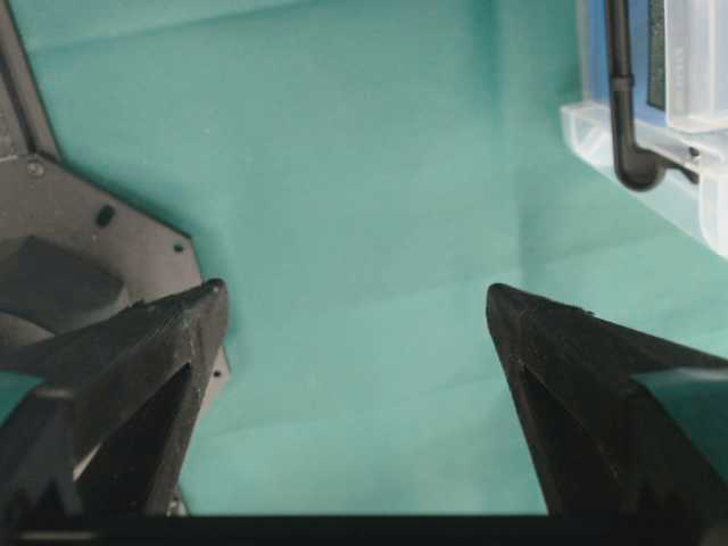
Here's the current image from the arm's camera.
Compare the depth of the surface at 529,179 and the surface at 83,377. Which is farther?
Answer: The surface at 529,179
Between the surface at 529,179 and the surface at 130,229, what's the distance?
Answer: 22.5 cm
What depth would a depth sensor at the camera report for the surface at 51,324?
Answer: 35.3 cm
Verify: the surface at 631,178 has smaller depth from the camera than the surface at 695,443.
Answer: No
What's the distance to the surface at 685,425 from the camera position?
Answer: 9.0 cm
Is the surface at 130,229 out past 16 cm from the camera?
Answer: Yes
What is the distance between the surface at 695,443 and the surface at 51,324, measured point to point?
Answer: 32.5 cm
